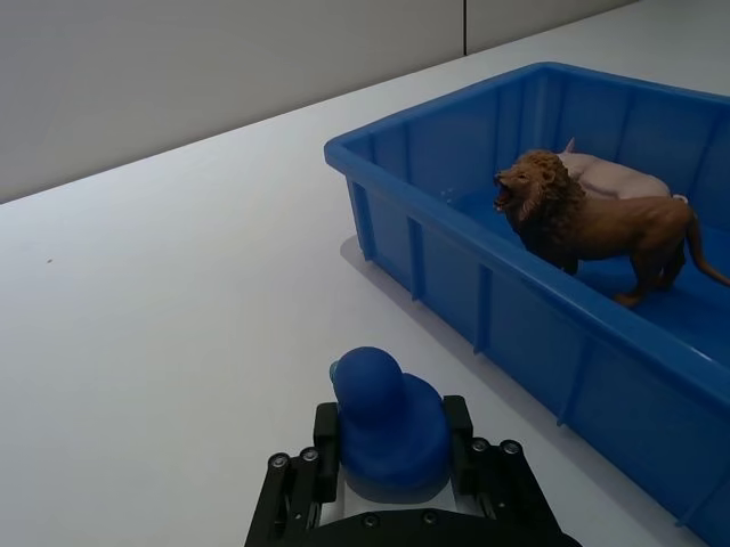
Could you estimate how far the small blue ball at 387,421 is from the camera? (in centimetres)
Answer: about 14.8 centimetres
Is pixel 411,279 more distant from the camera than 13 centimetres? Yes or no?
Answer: yes
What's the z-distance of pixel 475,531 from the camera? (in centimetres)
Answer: about 9.9 centimetres
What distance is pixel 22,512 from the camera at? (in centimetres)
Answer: about 17.2 centimetres
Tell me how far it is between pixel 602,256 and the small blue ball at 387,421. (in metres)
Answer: about 0.121 metres
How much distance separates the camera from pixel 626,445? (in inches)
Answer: about 5.8 inches
